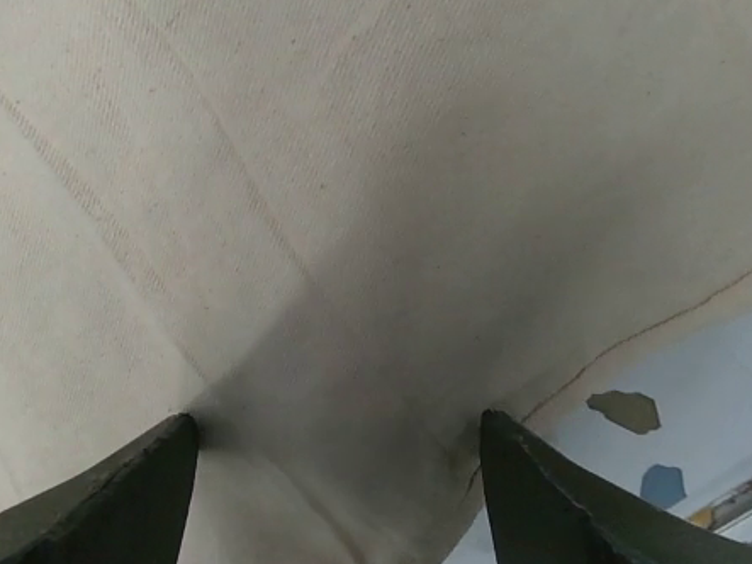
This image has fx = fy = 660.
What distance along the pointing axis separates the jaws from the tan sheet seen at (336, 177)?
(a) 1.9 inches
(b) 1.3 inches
b
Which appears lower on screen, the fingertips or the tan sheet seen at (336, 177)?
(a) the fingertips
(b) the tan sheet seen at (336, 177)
a
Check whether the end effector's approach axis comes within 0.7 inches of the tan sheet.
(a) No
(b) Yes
a
